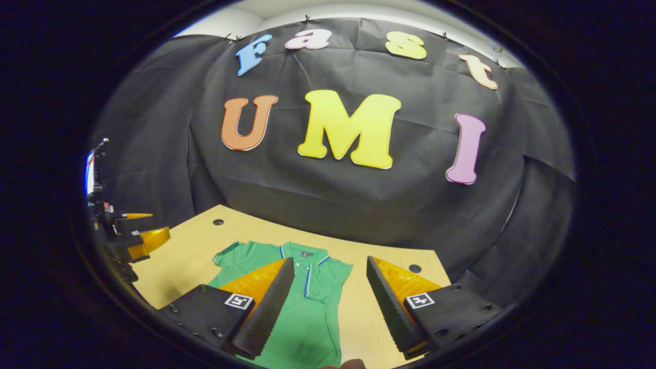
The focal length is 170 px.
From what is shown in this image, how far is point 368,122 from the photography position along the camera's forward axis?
0.52 m

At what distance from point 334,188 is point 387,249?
14.25 inches

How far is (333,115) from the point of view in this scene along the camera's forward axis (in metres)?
0.54

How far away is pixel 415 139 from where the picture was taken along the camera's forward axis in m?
0.50

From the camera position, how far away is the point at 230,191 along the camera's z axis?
0.72 metres

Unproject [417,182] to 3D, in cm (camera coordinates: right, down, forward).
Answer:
(32.2, -3.0, 53.4)

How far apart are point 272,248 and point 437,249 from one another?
0.71 meters

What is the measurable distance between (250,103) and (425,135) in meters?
0.74

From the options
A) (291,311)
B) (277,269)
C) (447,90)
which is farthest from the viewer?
(447,90)

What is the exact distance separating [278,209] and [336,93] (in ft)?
1.99

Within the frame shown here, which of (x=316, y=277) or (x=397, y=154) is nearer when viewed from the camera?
(x=316, y=277)

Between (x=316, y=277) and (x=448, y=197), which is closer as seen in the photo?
(x=316, y=277)

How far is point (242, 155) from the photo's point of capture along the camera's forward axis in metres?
0.66

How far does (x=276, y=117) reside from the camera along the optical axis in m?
0.59

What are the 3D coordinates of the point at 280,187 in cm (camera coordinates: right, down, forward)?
(-20.3, -0.7, 66.7)

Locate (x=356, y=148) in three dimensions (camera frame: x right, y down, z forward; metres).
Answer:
(0.100, -0.163, 0.559)

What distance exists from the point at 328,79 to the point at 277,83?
22.8 centimetres

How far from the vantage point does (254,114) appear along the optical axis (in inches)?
23.42

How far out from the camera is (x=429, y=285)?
0.08 meters

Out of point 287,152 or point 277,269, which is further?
point 287,152

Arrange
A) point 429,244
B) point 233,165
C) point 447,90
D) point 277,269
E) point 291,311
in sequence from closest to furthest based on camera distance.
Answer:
point 277,269 < point 291,311 < point 447,90 < point 429,244 < point 233,165

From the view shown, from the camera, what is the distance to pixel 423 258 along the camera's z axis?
0.54 meters

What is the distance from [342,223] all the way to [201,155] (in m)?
0.82
